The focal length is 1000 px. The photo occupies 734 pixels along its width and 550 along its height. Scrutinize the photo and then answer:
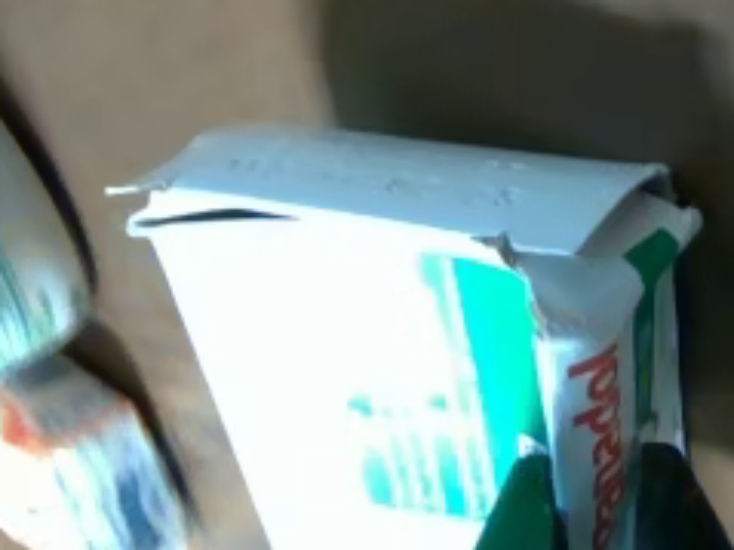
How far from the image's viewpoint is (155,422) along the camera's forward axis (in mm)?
246

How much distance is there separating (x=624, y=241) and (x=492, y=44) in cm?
2.4

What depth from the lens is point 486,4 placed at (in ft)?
0.29

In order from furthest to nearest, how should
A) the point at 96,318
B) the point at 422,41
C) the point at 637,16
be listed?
the point at 96,318 > the point at 422,41 > the point at 637,16

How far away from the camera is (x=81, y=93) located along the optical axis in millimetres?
176

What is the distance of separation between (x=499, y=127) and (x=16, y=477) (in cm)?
17.9

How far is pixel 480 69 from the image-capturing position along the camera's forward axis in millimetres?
95

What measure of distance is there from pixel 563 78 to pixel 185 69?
0.231ft

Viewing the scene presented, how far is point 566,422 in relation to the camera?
76 mm

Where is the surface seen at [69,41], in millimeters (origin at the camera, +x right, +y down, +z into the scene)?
(-46, -38, 168)

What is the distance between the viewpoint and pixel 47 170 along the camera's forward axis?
210 mm

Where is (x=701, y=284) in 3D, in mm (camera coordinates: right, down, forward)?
(30, 1, 87)

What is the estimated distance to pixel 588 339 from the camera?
0.243ft

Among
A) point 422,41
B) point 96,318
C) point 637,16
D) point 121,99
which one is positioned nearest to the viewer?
point 637,16

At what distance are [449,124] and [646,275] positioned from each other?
0.106ft

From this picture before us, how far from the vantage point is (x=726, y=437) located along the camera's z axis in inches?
3.76

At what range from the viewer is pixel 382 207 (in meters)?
0.09

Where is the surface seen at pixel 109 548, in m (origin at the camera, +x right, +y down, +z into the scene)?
(-0.055, 0.060, 0.248)

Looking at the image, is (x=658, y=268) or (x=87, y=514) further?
(x=87, y=514)

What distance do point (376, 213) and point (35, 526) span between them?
0.618 ft

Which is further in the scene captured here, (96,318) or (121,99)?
(96,318)

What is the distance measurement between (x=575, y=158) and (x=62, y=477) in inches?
6.84

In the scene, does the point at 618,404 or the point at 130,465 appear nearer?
the point at 618,404
